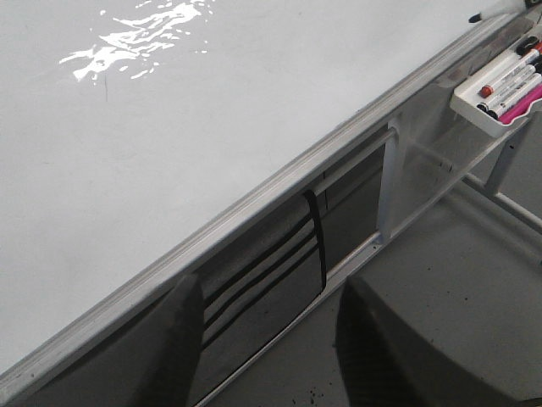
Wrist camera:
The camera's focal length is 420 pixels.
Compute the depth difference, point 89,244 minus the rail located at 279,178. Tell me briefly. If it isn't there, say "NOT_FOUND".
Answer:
I'd say -2.3 inches.
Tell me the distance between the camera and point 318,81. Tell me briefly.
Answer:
Close to 13.9 inches.
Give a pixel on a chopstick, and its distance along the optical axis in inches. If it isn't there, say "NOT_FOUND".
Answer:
NOT_FOUND
